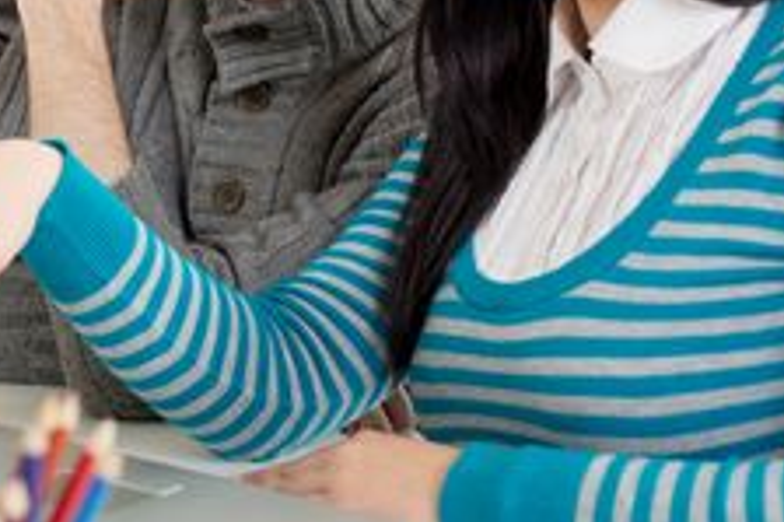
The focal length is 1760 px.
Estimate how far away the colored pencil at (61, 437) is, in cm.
56.3
